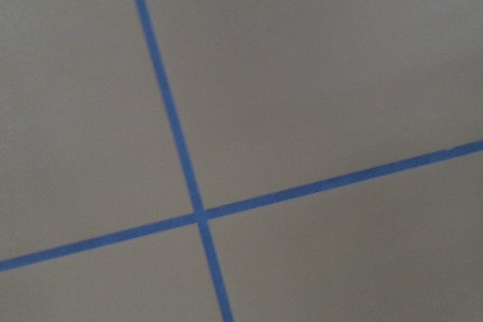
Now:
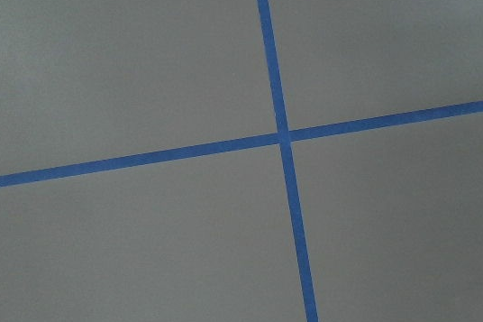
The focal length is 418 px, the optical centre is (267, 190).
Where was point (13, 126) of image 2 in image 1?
out of view
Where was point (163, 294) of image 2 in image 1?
out of view
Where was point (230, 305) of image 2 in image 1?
out of view
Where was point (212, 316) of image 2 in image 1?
out of view
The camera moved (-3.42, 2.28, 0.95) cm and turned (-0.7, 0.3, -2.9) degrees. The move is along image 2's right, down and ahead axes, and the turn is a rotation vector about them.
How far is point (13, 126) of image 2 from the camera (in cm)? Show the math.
Match in image 1: out of view, so can't triangulate
Depth by eye ≈ 39.9 cm
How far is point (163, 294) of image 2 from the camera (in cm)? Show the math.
Match in image 1: out of view, so can't triangulate
Depth by eye ≈ 38.7 cm
